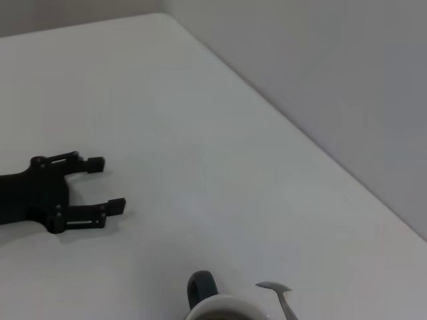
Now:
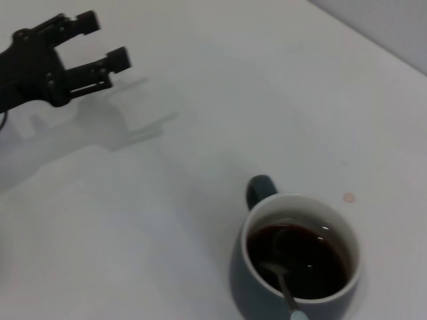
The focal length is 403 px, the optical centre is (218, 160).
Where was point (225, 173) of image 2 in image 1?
[170, 259]
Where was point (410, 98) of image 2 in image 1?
[342, 202]
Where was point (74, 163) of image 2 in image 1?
[22, 234]
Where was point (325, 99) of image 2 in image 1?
[269, 194]
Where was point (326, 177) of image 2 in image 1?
[263, 271]
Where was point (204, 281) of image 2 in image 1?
out of view
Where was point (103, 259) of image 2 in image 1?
out of view
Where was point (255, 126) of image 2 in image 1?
[204, 213]
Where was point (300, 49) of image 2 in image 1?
[252, 143]
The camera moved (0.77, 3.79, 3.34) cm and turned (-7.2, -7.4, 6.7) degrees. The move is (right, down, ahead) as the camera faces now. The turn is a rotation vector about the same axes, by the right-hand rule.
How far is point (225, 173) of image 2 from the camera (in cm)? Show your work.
In image 1: (170, 259)
Lens distortion: small
With the camera's turn undone = (170, 259) rotated by (7.2, 7.4, -6.7) degrees = (231, 208)
Parallax in y = 208 - 173 = 35 px
Pixels from centre = 208 - 160 = 48 px
Depth = (focal length × move down - pixels from centre × move ahead) / parallax = (403 × 3.79 - 48 × 3.34) / 35 = (1527.37 - 160.32) / 35 = 1367.05 / 35 = 39.1 cm
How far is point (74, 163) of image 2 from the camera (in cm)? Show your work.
In image 1: (22, 234)
Lens distortion: small
With the camera's turn undone = (22, 234) rotated by (7.2, 7.4, -6.7) degrees = (92, 198)
Parallax in y = 198 - 163 = 35 px
Pixels from centre = 198 - 160 = 38 px
Depth = (focal length × move down - pixels from centre × move ahead) / parallax = (403 × 3.79 - 38 × 3.34) / 35 = (1527.37 - 126.92) / 35 = 1400.45 / 35 = 40.0 cm
